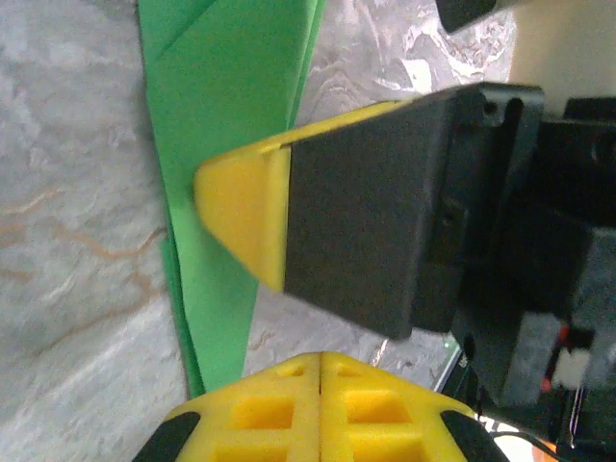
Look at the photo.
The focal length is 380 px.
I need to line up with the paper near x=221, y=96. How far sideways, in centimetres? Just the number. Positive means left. 3.1
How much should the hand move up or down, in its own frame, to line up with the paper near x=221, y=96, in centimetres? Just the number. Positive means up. 5.9
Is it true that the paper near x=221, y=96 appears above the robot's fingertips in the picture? yes
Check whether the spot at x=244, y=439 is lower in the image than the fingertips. yes
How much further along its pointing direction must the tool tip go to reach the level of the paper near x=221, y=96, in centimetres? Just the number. 5.8
